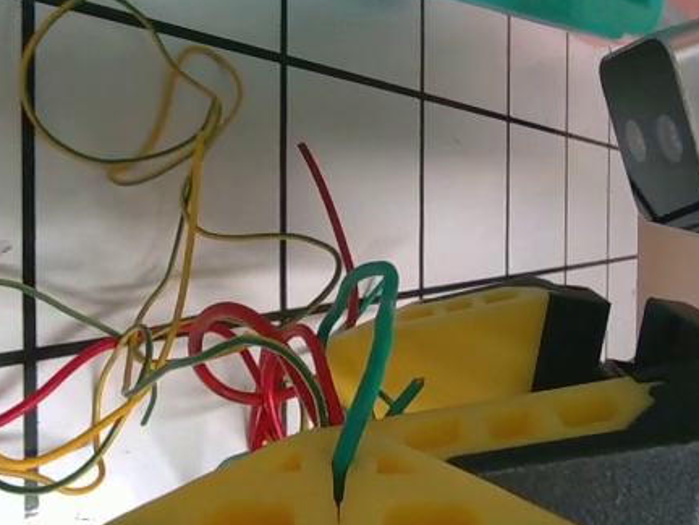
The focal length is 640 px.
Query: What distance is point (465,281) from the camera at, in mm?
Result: Looks like 365 millimeters.
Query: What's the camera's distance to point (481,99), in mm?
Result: That's 372 millimeters.
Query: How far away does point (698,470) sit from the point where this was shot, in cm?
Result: Around 8.9 centimeters.
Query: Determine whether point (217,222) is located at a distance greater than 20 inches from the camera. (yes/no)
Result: no
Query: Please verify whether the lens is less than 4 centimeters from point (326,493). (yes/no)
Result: no
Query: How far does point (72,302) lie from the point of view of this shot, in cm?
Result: 18.4 centimeters from the camera.
